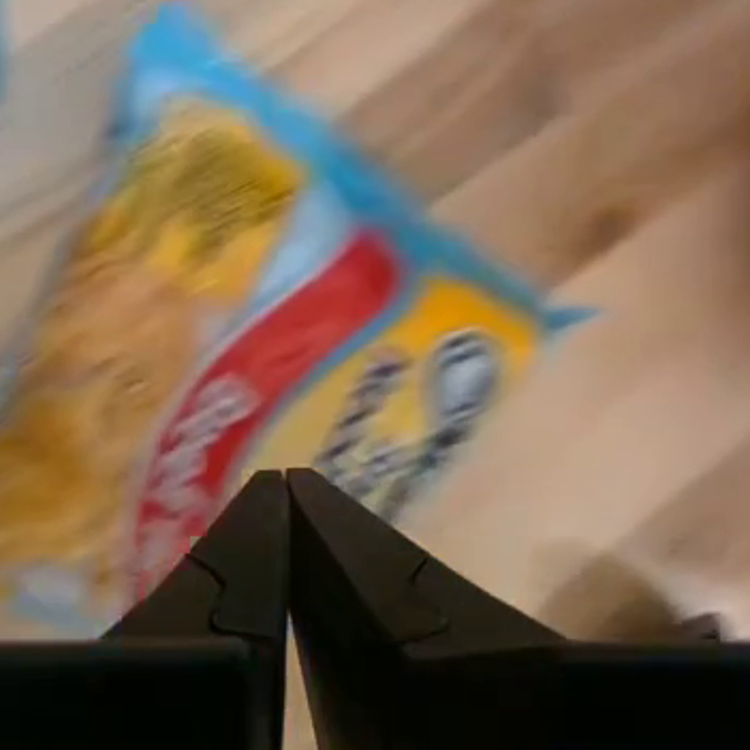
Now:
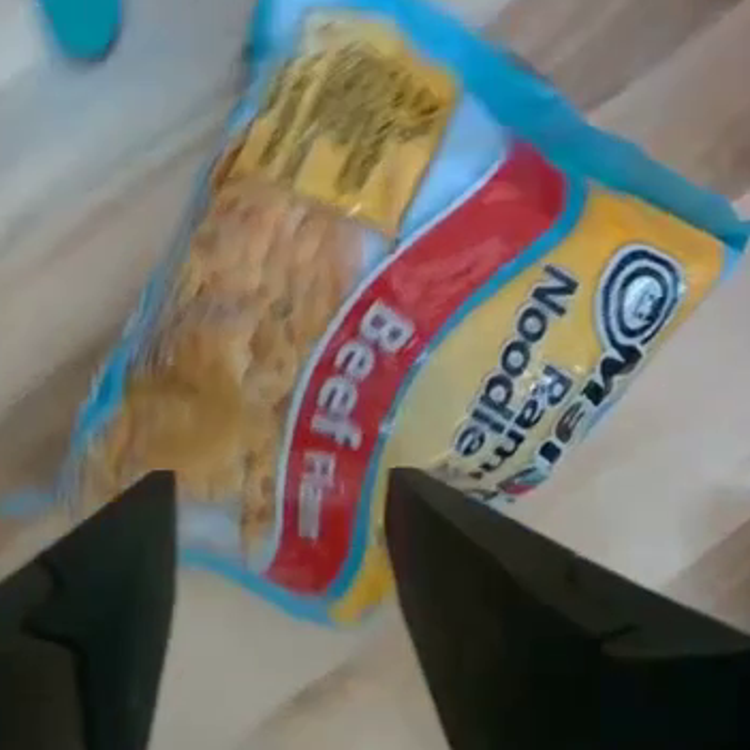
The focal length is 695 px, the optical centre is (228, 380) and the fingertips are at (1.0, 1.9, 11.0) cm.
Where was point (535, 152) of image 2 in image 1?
[376, 240]
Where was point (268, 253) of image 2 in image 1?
[120, 325]
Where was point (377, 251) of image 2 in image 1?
[222, 327]
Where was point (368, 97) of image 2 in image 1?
[220, 181]
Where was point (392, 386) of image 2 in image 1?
[233, 452]
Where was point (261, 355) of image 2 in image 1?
[110, 424]
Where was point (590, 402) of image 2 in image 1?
[425, 470]
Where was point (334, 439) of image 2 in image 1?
[177, 500]
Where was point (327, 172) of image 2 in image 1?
[180, 249]
